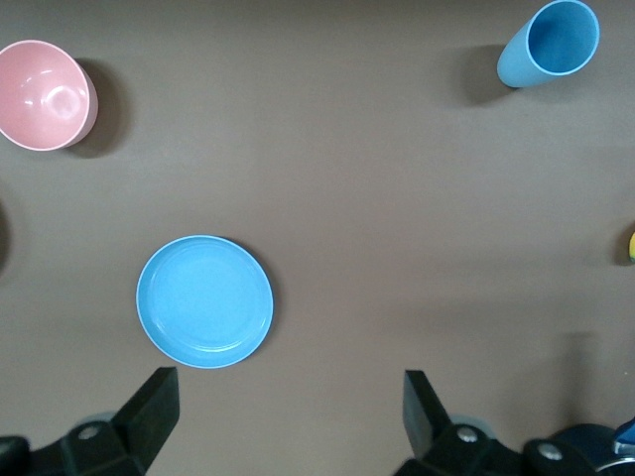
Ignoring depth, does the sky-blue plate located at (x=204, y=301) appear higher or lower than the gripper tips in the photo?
In the photo, the sky-blue plate located at (x=204, y=301) appears higher than the gripper tips.
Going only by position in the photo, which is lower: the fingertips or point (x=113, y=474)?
Point (x=113, y=474) is lower in the photo.
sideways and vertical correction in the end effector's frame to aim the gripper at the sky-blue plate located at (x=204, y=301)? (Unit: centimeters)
Shift 15.6 centimeters left and 7.9 centimeters down.
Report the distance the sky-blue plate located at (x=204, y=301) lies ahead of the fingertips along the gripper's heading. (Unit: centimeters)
The sky-blue plate located at (x=204, y=301): 39.9 centimeters.
